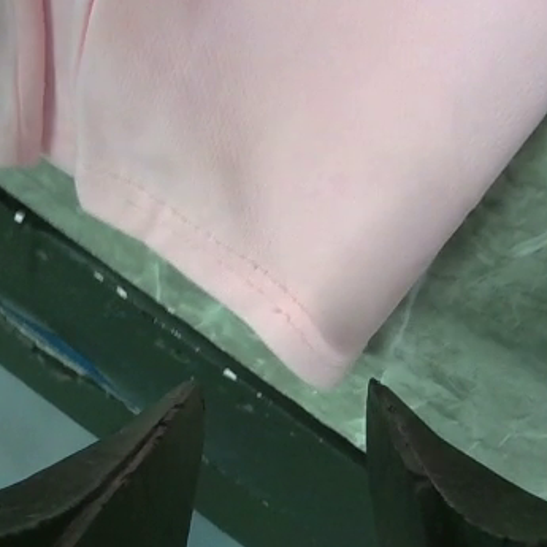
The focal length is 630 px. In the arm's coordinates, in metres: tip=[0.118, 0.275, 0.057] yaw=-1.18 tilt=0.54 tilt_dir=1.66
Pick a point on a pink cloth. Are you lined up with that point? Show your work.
Pink cloth: at (289, 116)
Spot straight below the gripper: (340, 326)
Gap right in the image ≈ -0.019 m
Gap up in the image ≈ 0.052 m
Image right, in the arm's axes = (cos(yaw), sin(yaw)) = (cos(-1.18), sin(-1.18)) = (0.381, -0.925)
Image up, in the arm's axes = (-sin(yaw), cos(yaw)) = (0.925, 0.381)
Move = gap right * image right + gap up * image up = -0.019 * (0.381, -0.925) + 0.052 * (0.925, 0.381) = (0.041, 0.037) m
Goal = tip + move = (0.118, 0.275) + (0.041, 0.037) = (0.159, 0.312) m
Distance to move = sqrt(0.041^2 + 0.037^2) = 0.055 m
Lined up (within 0.02 m)? 0.055 >= 0.02, so no
